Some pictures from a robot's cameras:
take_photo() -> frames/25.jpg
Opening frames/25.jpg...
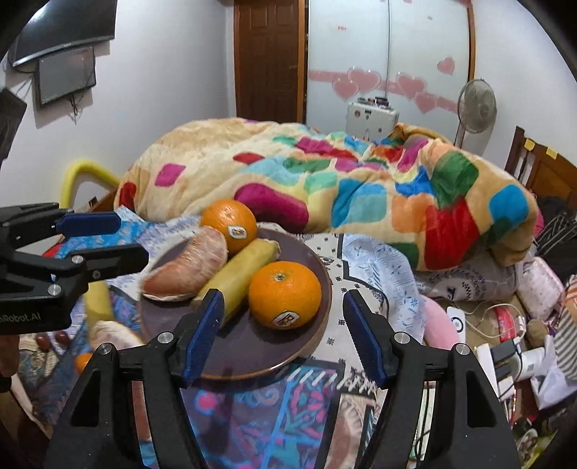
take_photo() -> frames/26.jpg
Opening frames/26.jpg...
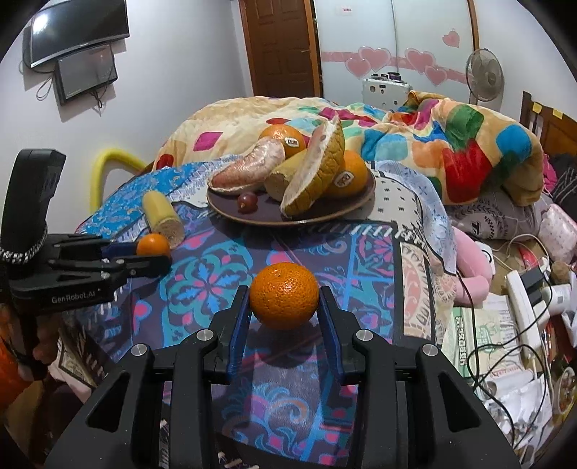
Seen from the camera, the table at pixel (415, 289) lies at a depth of 140 millimeters.
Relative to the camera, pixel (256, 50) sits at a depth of 1951 millimeters.
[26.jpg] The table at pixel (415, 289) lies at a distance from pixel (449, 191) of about 397 millimeters.
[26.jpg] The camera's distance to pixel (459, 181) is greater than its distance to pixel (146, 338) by 240 millimeters.
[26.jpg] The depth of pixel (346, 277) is 159 millimeters.
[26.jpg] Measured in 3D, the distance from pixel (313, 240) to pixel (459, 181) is 428 millimeters.
